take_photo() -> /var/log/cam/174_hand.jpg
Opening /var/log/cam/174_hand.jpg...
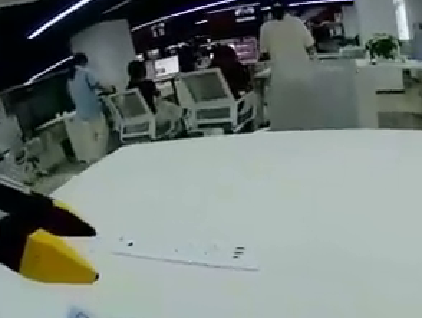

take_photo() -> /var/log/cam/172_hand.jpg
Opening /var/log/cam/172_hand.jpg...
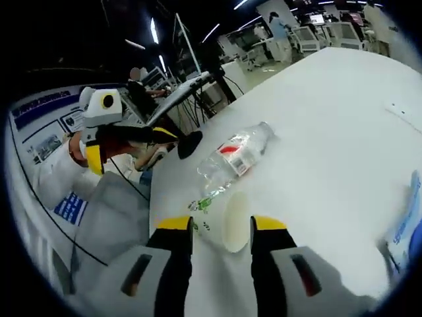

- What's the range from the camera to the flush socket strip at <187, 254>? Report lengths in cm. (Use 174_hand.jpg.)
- 44 cm
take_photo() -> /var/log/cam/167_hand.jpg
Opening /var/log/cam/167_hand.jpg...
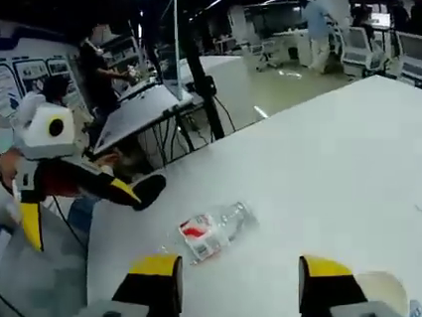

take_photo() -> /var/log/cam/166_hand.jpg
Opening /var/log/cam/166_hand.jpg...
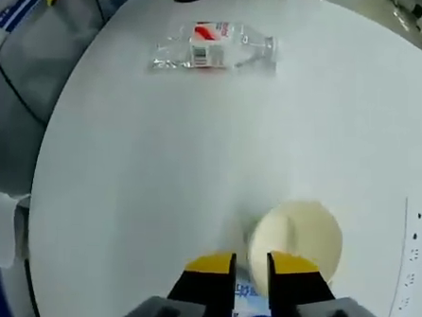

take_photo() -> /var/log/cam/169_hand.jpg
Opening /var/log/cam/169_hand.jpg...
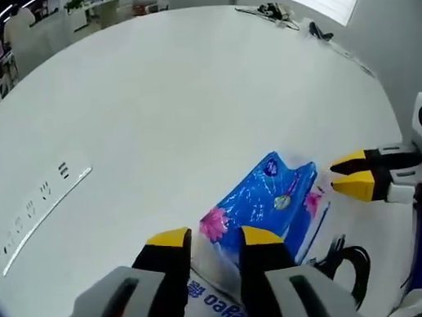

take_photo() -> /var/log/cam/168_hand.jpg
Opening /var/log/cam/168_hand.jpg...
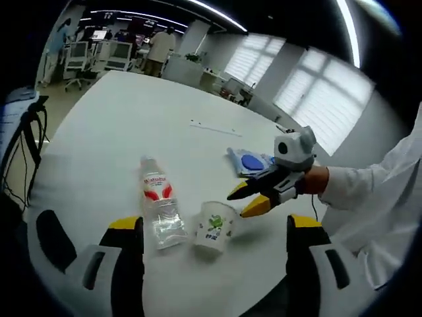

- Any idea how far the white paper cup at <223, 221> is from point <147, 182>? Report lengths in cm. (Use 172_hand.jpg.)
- 72 cm
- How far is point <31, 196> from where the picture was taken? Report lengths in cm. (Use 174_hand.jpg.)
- 22 cm
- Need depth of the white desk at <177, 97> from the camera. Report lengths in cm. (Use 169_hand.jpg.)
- 24 cm
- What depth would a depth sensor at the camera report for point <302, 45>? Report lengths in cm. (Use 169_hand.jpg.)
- 52 cm
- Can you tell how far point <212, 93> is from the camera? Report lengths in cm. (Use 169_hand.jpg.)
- 26 cm
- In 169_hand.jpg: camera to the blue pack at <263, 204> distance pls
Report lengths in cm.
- 17 cm
